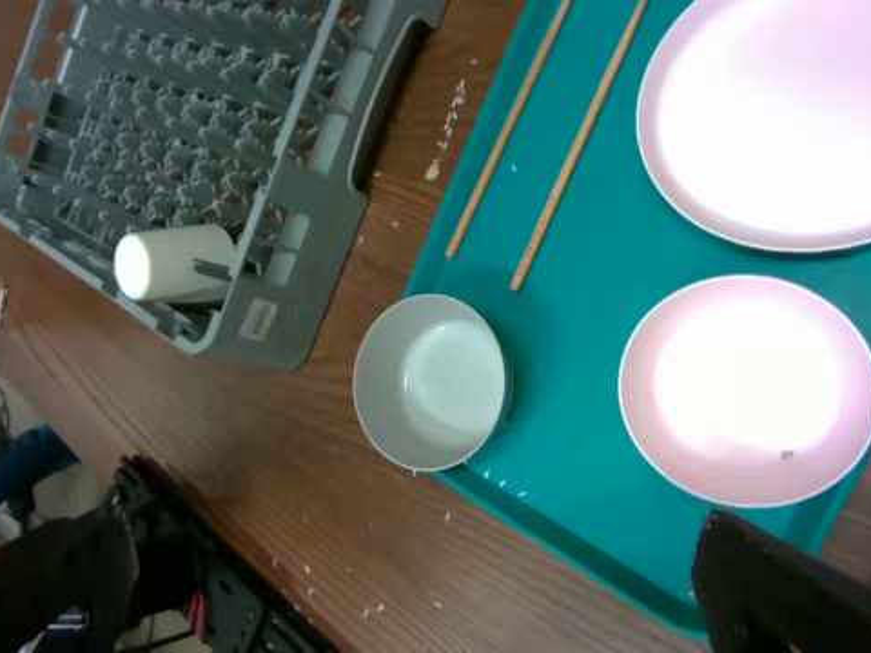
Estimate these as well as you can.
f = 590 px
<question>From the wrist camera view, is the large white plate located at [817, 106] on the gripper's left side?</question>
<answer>No.</answer>
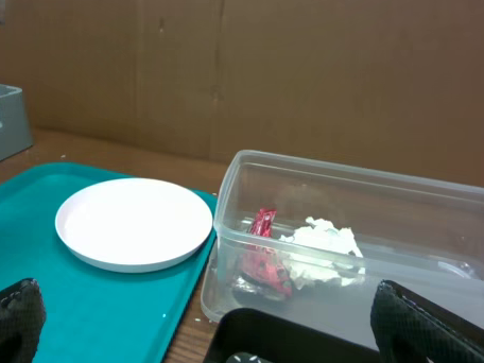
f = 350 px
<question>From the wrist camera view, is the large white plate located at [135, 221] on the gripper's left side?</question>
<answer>Yes.</answer>
